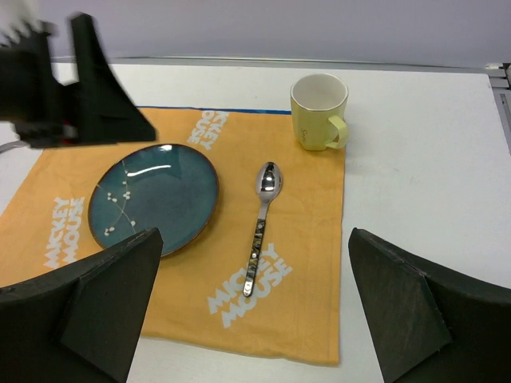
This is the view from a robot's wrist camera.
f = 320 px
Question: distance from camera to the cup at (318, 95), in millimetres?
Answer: 491 mm

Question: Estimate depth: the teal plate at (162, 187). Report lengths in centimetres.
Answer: 52.7 cm

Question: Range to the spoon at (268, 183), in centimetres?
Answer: 49.4 cm

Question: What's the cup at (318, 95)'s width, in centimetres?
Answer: 7.6 cm

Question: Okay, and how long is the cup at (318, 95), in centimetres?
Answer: 12.0 cm

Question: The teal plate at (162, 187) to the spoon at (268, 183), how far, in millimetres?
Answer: 179 mm

